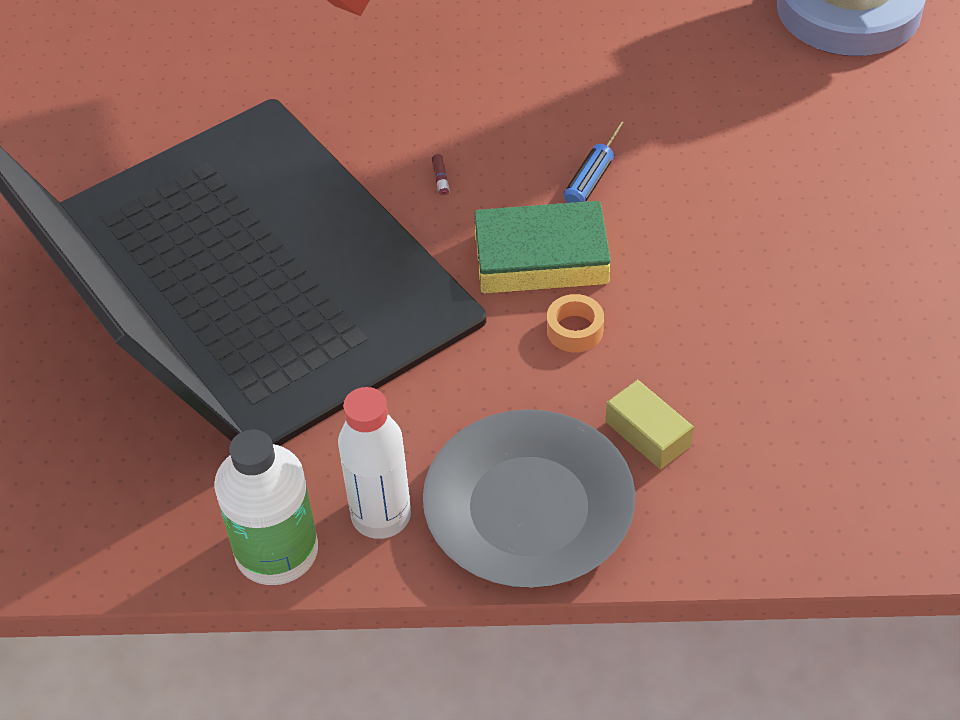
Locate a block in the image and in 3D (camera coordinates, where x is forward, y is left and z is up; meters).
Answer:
(649, 424), at (1.216, -0.131, -0.050)

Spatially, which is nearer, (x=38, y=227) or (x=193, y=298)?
(x=38, y=227)

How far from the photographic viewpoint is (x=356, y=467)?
1.121m

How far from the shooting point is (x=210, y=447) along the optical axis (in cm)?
124.9

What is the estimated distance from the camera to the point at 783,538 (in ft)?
3.876

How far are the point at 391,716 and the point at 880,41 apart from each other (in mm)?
895

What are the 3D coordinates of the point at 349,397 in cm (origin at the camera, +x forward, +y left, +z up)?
(110.1, 9.2, -2.6)

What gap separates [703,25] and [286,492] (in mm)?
713

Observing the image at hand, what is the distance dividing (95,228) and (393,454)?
16.78 inches

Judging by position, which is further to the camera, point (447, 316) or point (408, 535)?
point (447, 316)

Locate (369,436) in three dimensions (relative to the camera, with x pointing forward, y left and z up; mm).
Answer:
(1103, 78, -54)

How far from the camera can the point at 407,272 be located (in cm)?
134.3

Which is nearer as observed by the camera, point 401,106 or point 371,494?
point 371,494

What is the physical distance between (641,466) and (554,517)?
0.085 meters

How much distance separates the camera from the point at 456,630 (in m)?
1.832

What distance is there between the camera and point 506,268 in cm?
131.7

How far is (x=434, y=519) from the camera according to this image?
3.872 ft

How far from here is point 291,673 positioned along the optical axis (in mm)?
1804
